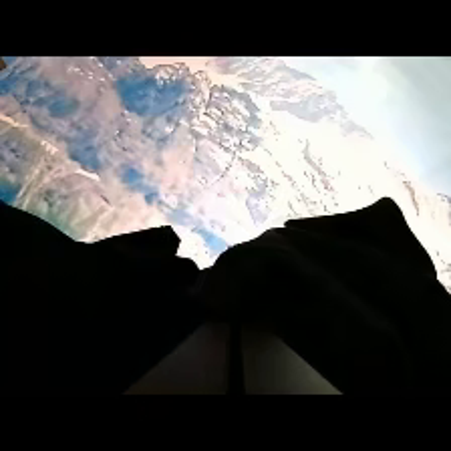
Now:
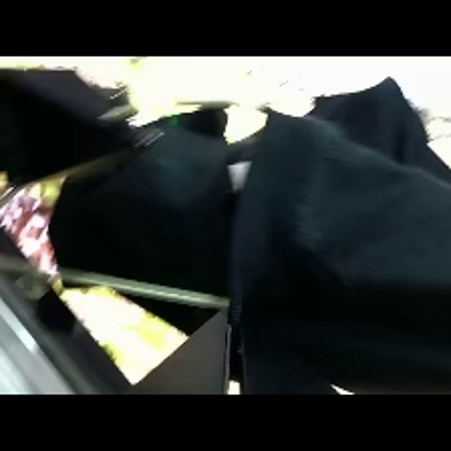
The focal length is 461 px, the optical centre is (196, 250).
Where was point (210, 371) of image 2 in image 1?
on the gripper
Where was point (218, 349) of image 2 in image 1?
on the gripper
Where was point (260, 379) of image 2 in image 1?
on the gripper
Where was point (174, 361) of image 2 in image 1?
on the gripper
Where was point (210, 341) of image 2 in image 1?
on the gripper
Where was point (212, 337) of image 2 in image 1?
on the gripper
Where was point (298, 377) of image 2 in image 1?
on the gripper
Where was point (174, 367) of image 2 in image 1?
on the gripper
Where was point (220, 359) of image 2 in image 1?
on the gripper
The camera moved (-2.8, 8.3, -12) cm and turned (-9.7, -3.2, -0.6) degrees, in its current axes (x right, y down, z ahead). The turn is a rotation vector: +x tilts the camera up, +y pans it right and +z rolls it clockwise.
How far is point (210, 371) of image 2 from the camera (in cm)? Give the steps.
Match in image 1: it moves with the camera, so can't triangulate
Estimated depth: about 11.4 cm
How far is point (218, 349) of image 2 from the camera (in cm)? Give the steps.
Match in image 1: it moves with the camera, so can't triangulate
Estimated depth: about 12.6 cm
